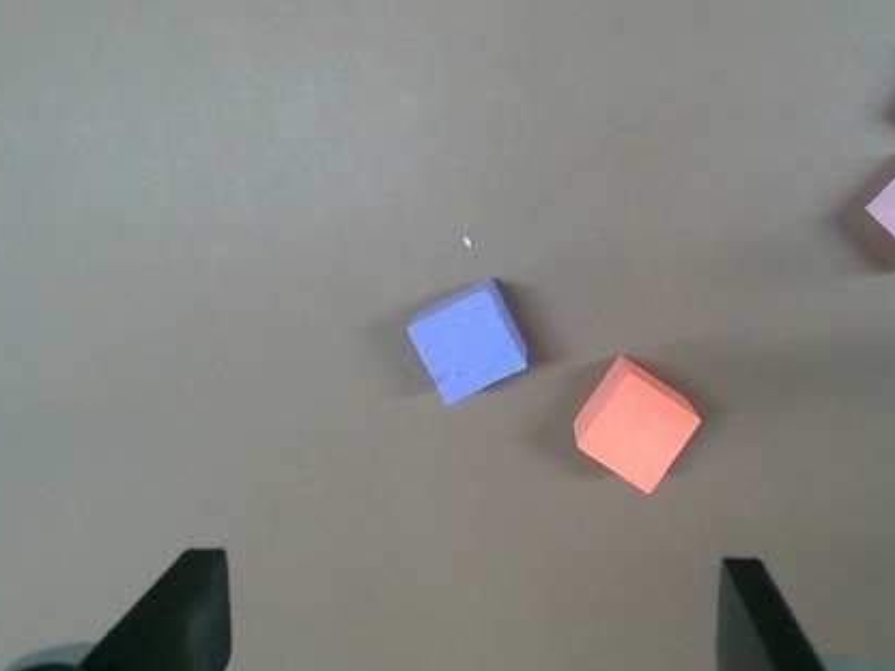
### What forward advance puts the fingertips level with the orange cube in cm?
39.5 cm

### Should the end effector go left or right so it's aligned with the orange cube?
right

